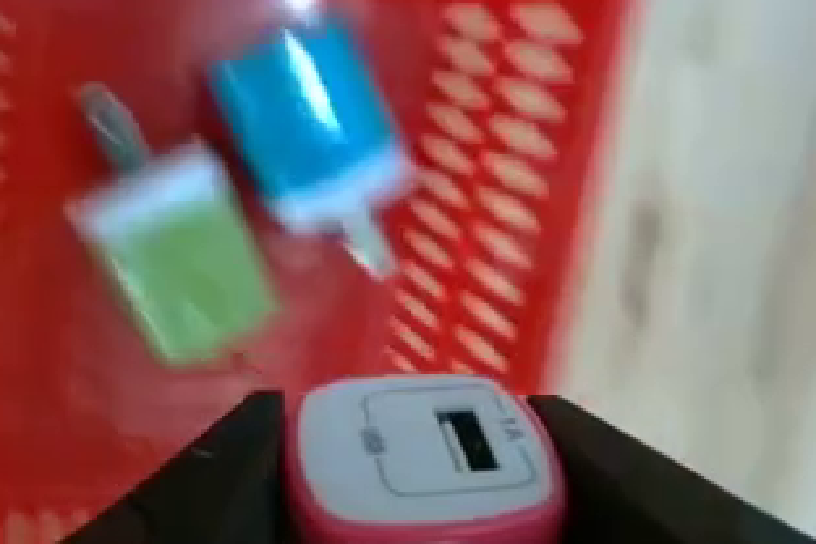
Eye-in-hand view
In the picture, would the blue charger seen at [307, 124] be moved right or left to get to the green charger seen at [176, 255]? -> left
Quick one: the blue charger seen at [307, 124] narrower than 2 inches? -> Yes.
